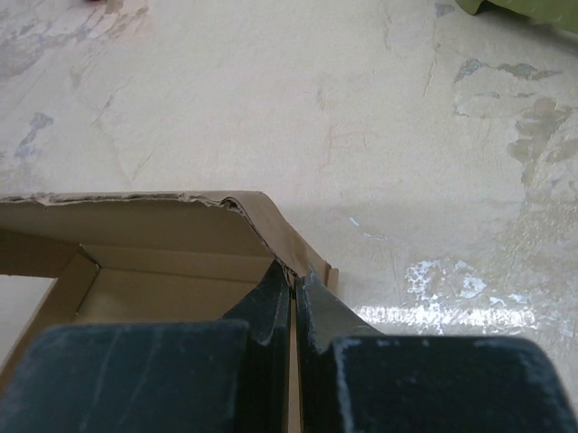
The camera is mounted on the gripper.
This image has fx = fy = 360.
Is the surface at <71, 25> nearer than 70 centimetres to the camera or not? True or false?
True
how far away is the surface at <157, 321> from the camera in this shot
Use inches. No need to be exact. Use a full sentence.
Looking through the camera, the surface at <157, 321> is about 10 inches away.
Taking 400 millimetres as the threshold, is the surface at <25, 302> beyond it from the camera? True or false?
False
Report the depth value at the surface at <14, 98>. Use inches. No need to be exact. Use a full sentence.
Looking through the camera, the surface at <14, 98> is about 16 inches away.
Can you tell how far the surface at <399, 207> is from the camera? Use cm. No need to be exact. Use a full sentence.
Seen from the camera, the surface at <399, 207> lies at a depth of 25 centimetres.
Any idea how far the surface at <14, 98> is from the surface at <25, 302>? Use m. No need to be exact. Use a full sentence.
The straight-line distance between the surface at <14, 98> and the surface at <25, 302> is 0.25 metres.
